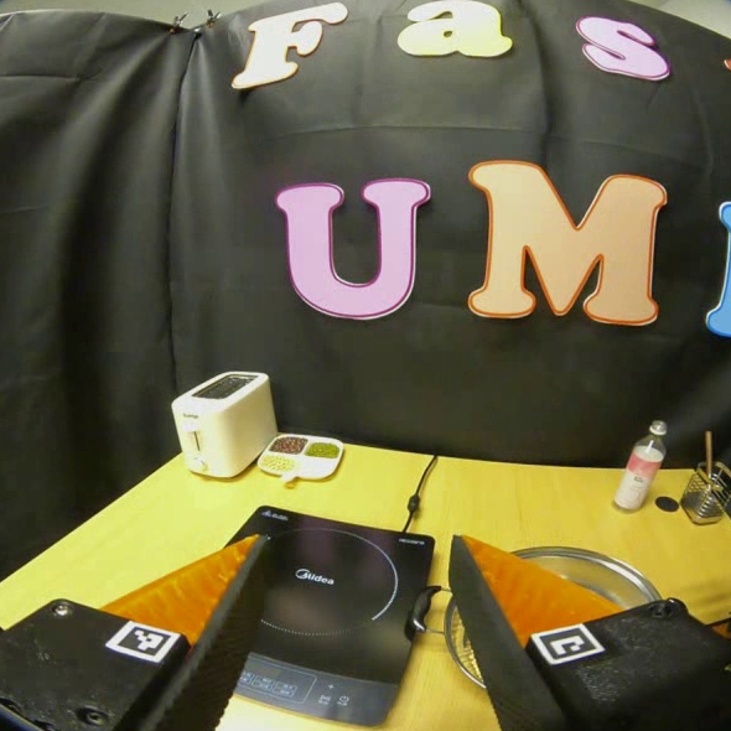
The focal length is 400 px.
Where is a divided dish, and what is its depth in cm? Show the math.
Pixel: (301, 456)
Endpoints: (260, 457), (341, 457)
Size in the image = 341 - 260 = 81 px
Physical size ≈ 15.5 cm
Depth = focal length * physical size / size in the image = 400 * 15.5 / 81 = 76.5 cm
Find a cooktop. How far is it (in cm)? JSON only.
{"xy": [332, 610], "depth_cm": 34.5}
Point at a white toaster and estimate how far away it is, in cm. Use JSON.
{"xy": [223, 421], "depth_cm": 62.1}
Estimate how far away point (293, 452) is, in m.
0.75
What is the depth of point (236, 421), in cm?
65.4
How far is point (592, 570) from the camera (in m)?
0.36
